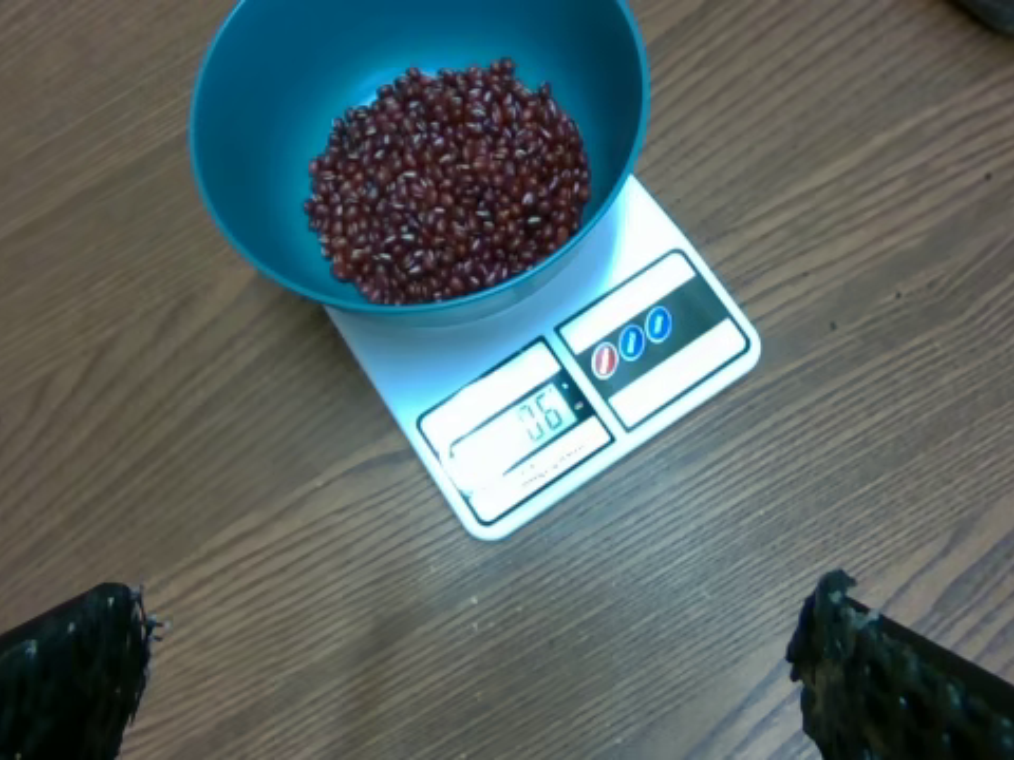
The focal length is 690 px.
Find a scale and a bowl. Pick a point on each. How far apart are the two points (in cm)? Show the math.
Scale: pixel (527, 391), depth: about 29.9 cm
Bowl: pixel (305, 55), depth: about 29.5 cm
Offset in the image plane: about 17.4 cm
Depth offset = 29.9 - 29.5 = 0.4 cm
Distance = sqrt(offset in the image plane^2 + depth offset^2) = sqrt(17.4^2 + 0.4^2) = 17.4 cm
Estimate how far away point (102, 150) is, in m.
0.382
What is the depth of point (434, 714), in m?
0.286
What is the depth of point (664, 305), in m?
0.302
